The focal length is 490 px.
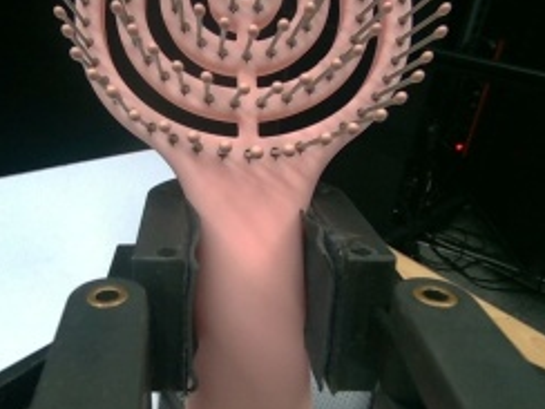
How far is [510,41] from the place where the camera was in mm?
1688

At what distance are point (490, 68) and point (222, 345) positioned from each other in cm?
105.9

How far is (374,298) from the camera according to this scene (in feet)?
0.254

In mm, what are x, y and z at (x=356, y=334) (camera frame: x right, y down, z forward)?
(13, 20, 79)

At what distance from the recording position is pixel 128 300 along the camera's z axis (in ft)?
0.217

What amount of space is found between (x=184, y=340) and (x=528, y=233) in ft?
5.919

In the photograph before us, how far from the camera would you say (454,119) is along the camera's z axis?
1.893 meters

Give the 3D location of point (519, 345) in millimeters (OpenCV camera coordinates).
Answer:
(187, 108, 409)

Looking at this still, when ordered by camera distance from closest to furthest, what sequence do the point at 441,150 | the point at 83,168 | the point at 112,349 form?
the point at 112,349, the point at 83,168, the point at 441,150

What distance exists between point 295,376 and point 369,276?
0.028 meters

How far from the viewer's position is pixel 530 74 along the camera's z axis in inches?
37.87

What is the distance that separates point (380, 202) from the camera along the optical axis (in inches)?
67.97

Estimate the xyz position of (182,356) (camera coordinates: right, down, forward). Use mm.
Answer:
(-14, 24, 75)

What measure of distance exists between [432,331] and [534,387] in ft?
0.039

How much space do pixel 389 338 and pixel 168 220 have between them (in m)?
0.040

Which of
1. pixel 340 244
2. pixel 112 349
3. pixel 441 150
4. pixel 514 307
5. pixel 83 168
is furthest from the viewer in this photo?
pixel 441 150

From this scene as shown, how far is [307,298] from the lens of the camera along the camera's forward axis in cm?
9.2

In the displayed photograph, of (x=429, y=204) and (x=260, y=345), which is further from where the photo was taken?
(x=429, y=204)

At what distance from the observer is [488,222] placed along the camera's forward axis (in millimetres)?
1896

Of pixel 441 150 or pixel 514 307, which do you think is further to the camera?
pixel 441 150

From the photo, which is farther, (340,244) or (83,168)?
(83,168)

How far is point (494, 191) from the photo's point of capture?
1869 mm

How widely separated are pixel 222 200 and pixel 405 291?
35mm
